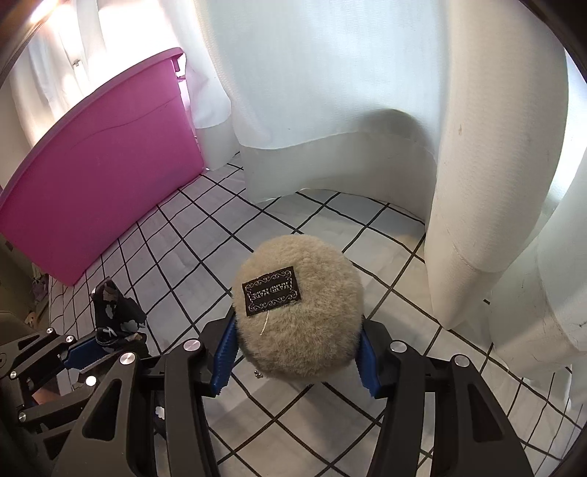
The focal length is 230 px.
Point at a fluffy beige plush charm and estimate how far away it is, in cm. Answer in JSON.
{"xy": [297, 294], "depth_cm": 8.9}
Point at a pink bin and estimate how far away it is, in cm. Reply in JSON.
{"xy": [110, 184], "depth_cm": 19.7}
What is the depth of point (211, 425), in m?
0.108
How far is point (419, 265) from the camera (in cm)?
15.5
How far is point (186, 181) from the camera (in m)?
0.282
